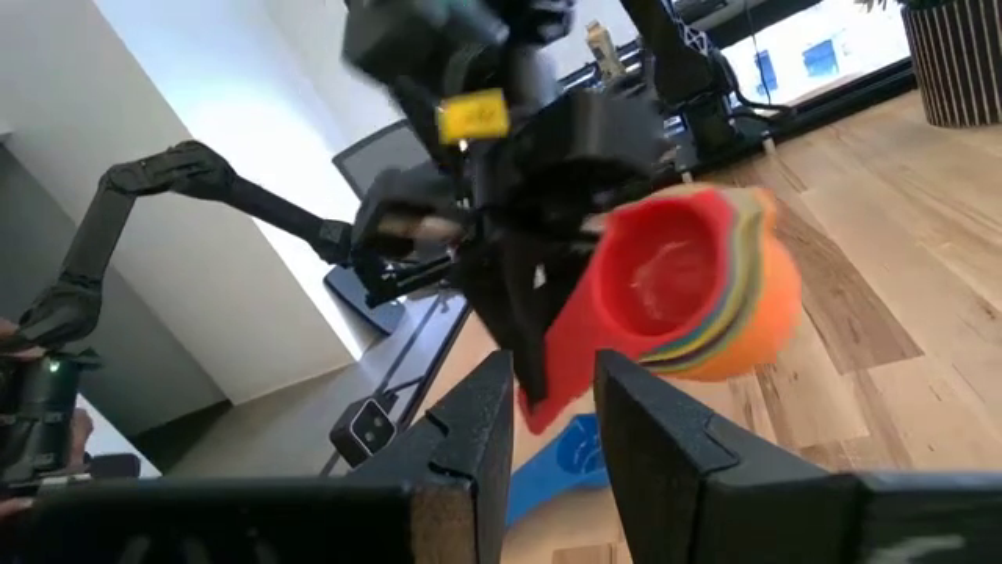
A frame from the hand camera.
Question: Would the potted plant at (951,25) need a longer hook than the yellow tag at (475,112) to pull it in to the camera?
Answer: Yes

Question: If the robot clears objects from right to left in the image, which does it pick first, the potted plant at (951,25) or the yellow tag at (475,112)?
Answer: The potted plant

Question: If the potted plant at (951,25) stays put and the yellow tag at (475,112) is nudged so they separate, which way is the yellow tag at (475,112) nudged, right or left, as the camera sees it?
Answer: Left

